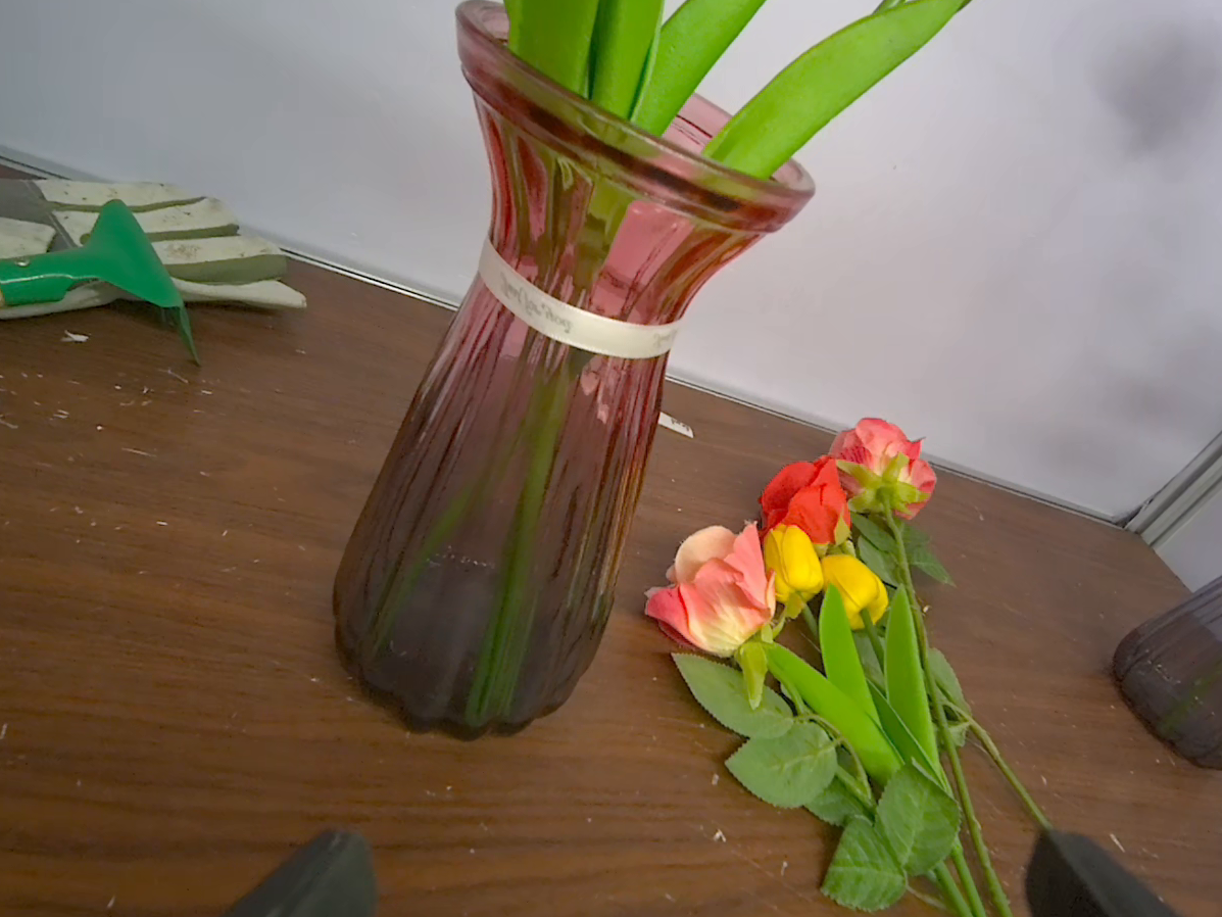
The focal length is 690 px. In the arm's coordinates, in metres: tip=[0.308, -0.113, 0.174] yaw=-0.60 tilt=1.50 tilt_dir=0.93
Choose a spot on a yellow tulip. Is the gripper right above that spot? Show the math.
Yellow tulip: pixel (865, 596)
Spot straight below the gripper: below the image
Error right in the image ≈ 0.151 m
Error up in the image ≈ 0.218 m
Image right, in the arm's axes = (cos(yaw), sin(yaw)) = (cos(-0.60), sin(-0.60)) = (0.825, -0.565)
Image up, in the arm's axes = (-sin(yaw), cos(yaw)) = (0.565, 0.825)
Move = error right * image right + error up * image up = 0.151 * (0.825, -0.565) + 0.218 * (0.565, 0.825) = (0.248, 0.095) m
Goal = tip + move = (0.308, -0.113) + (0.248, 0.095) = (0.556, -0.018) m
Distance to move = sqrt(0.248^2 + 0.095^2) = 0.266 m
Lined up (within 0.02 m)? 0.266 >= 0.02, so no
